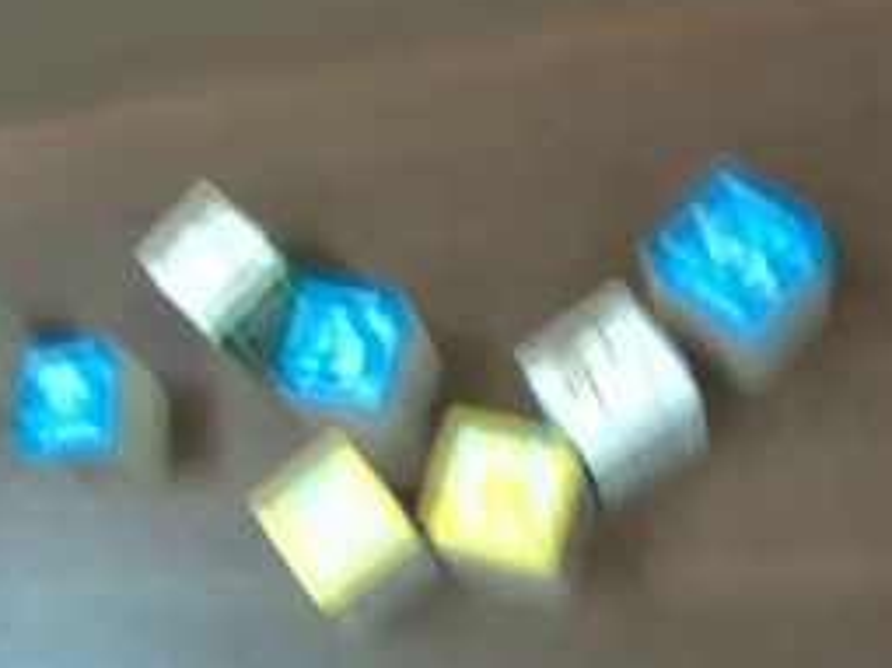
1. Give your best guess for how wide the blue-faced cube near (89, 414) is. In centimetres, please. Reply in plain English.
From the image, the width of the blue-faced cube near (89, 414) is estimated at 4.3 cm.
